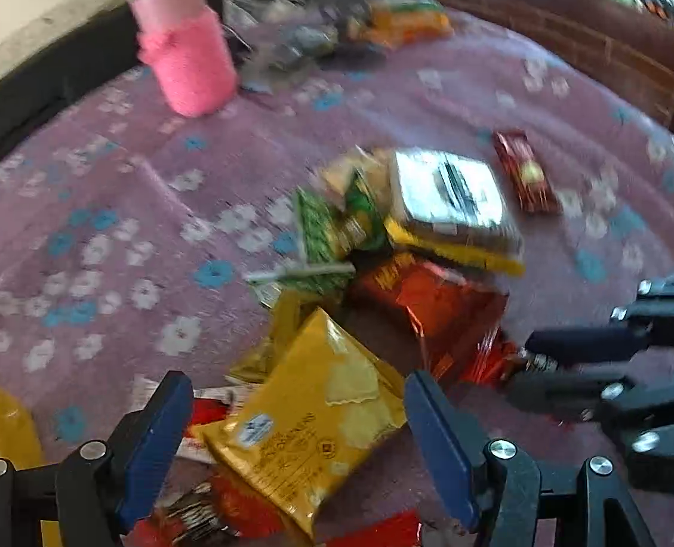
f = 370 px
(1) For this image, determine the depth of the point at (x=98, y=34). Answer in centimetres. Just the number.
Solution: 89.8
(2) Can you tell if the point at (x=311, y=185) is closer to the camera than the yellow snack packet at pixel (x=310, y=431)? Answer yes or no.
Solution: no
(3) ok so the point at (x=126, y=300) and the point at (x=79, y=3), which one is further away from the camera in this shot
Solution: point at (x=79, y=3)
